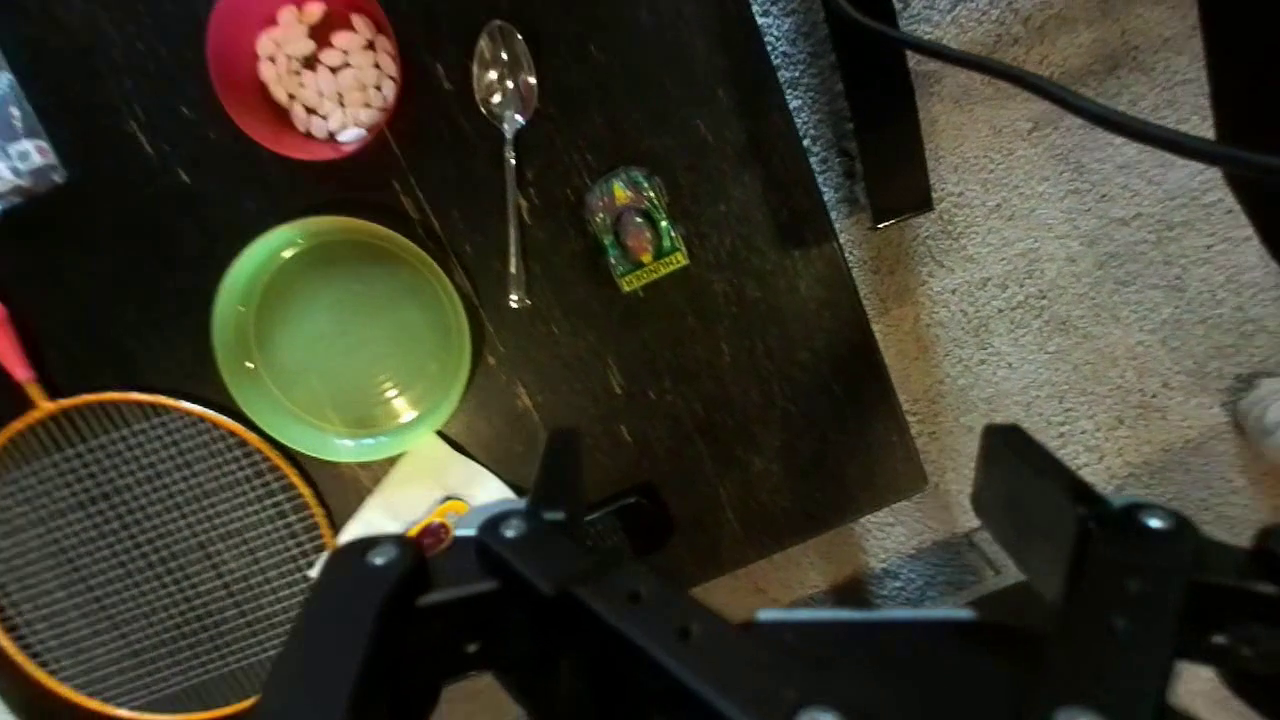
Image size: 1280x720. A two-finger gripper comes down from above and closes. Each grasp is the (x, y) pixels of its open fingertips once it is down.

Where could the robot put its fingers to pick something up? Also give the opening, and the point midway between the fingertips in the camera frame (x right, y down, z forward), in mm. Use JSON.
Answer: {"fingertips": [[586, 245], [684, 197]], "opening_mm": 78, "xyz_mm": [-7, -102, 525]}

